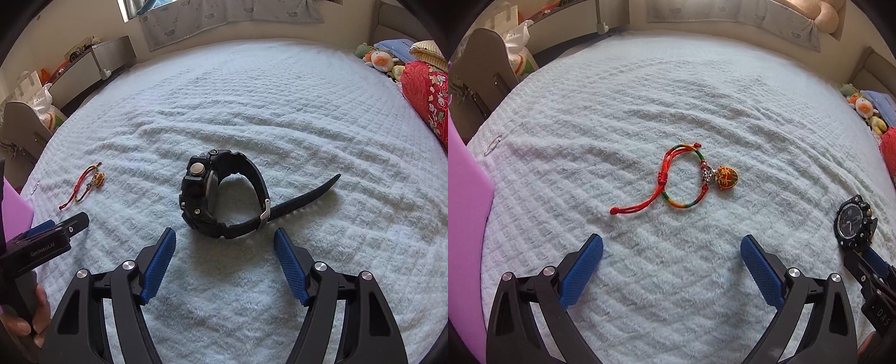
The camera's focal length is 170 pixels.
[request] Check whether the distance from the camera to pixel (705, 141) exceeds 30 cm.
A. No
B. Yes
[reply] A. No
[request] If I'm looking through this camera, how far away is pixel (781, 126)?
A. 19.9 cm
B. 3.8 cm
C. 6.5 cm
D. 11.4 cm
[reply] A. 19.9 cm
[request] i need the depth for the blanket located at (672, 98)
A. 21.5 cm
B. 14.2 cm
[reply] A. 21.5 cm
